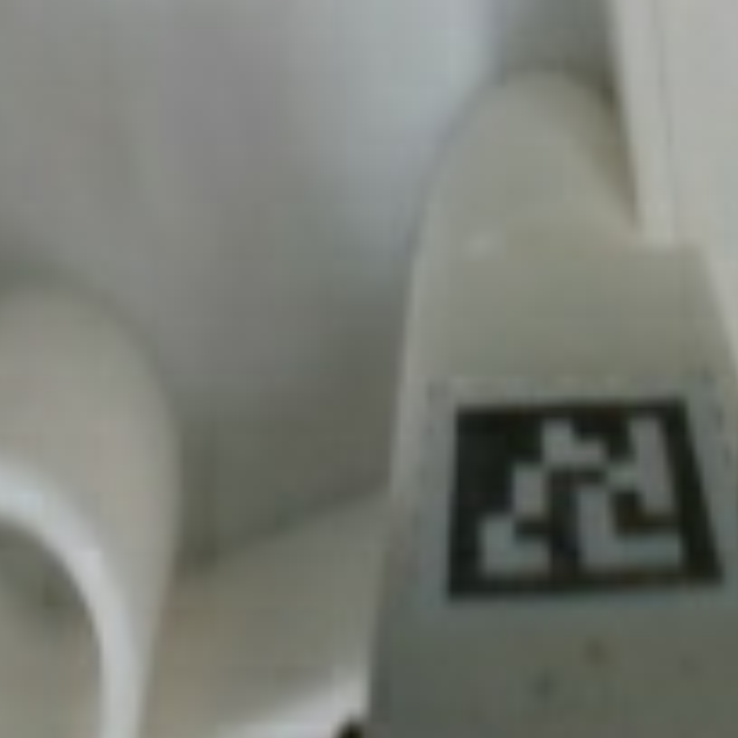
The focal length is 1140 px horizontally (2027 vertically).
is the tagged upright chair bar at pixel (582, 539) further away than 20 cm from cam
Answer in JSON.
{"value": false}
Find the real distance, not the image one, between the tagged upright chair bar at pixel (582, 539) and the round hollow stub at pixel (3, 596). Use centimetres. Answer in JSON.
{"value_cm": 11.4}
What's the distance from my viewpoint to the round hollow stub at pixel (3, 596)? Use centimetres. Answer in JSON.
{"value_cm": 17.3}
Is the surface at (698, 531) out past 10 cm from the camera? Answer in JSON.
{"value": false}
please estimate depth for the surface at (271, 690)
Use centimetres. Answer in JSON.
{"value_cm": 15.3}
